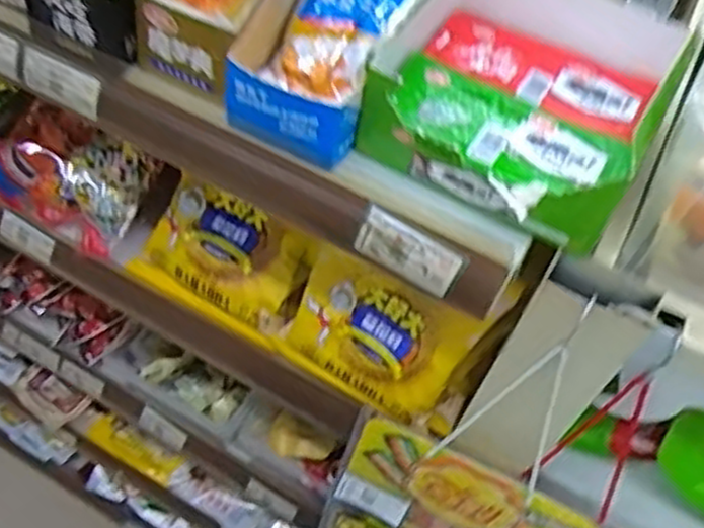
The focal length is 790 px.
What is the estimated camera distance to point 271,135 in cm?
45.8

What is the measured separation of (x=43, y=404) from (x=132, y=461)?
14.7 centimetres

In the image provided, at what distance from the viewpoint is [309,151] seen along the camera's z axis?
0.455 meters

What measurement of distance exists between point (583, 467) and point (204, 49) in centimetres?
40.3

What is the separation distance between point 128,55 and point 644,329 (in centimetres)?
33.5

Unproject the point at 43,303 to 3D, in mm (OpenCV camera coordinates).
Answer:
(-339, 44, 848)

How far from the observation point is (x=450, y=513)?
2.097 ft

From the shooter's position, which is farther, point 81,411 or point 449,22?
point 81,411

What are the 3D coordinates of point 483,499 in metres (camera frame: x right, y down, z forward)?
(0.098, 0.177, 0.610)

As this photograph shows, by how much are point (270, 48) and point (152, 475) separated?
763 mm

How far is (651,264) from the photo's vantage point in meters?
0.459

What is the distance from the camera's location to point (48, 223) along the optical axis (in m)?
0.664

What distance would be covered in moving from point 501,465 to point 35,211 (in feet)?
1.412

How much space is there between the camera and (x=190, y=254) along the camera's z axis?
633 millimetres

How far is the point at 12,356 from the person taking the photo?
1115mm

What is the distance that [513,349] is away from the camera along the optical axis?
48.9 centimetres

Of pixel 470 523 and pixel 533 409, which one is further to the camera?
pixel 470 523

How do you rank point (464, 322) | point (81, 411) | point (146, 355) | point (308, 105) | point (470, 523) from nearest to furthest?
point (308, 105) < point (464, 322) < point (470, 523) < point (146, 355) < point (81, 411)

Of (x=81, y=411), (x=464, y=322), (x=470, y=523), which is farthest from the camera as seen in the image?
(x=81, y=411)

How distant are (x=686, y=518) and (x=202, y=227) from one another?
41.4 cm

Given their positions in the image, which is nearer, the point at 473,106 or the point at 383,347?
the point at 473,106

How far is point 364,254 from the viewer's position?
463 millimetres

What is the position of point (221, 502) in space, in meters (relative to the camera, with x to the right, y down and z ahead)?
(-0.175, 0.318, 1.052)
